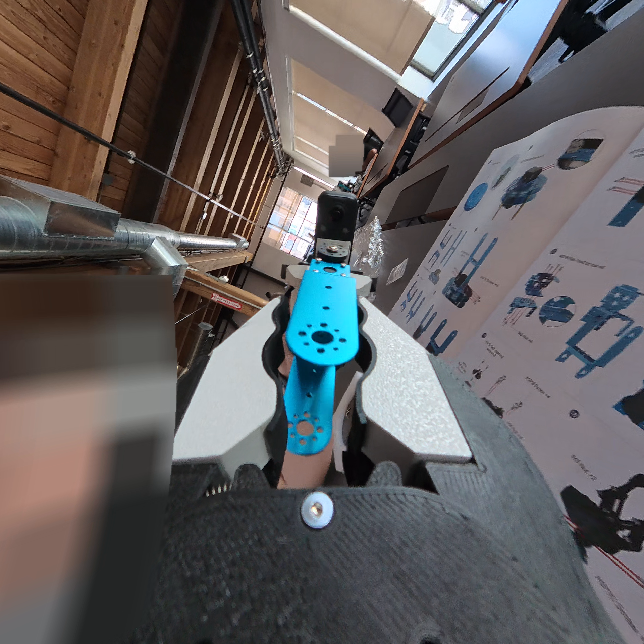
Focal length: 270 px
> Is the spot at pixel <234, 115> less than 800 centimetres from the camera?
yes
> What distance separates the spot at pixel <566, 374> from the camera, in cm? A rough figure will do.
about 17 centimetres
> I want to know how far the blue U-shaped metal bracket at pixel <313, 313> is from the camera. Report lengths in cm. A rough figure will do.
about 11 centimetres
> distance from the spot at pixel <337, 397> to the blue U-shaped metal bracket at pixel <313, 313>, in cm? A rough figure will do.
about 47 centimetres
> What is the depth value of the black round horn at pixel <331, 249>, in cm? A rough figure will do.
about 19 centimetres
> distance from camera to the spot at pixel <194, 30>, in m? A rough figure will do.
about 3.01 metres
